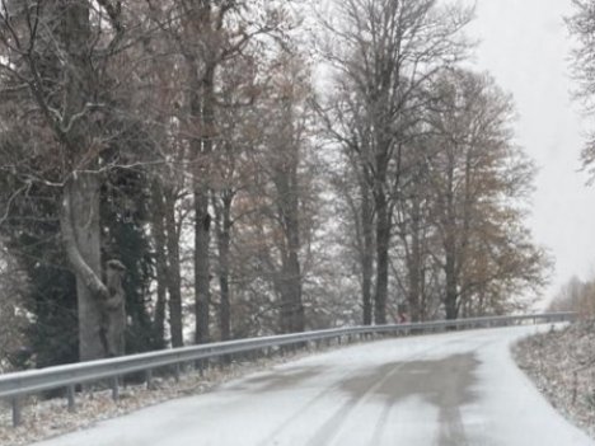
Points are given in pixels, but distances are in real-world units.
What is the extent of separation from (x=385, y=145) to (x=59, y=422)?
27569mm

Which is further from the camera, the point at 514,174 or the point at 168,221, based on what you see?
the point at 514,174

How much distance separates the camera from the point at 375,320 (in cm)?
4014

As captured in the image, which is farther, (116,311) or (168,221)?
(168,221)

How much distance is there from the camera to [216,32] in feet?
71.9

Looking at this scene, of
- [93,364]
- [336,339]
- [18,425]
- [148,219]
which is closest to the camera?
[18,425]

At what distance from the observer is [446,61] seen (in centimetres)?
3565

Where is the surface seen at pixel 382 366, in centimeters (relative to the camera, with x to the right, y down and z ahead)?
(191, 324, 1891)

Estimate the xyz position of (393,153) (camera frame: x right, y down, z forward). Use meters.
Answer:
(4.61, -3.36, 40.22)

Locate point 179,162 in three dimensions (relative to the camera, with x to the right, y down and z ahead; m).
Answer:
(-2.47, -1.28, 17.86)

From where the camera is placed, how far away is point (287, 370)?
63.7ft

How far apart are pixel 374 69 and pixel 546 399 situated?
27.3m

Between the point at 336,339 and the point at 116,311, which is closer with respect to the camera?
the point at 116,311

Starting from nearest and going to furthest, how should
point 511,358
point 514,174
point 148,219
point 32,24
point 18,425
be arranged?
point 18,425, point 32,24, point 511,358, point 148,219, point 514,174

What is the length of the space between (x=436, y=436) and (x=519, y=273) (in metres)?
36.3

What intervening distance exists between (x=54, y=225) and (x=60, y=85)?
8.35 metres

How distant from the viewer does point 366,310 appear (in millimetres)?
39570

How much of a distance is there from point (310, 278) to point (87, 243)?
25096 mm

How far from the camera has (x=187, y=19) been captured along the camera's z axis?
1850cm

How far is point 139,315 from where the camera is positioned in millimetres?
27275

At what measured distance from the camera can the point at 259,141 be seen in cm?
2387

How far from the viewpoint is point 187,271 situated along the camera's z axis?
37.5 metres

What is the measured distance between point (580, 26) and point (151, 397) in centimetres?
1318
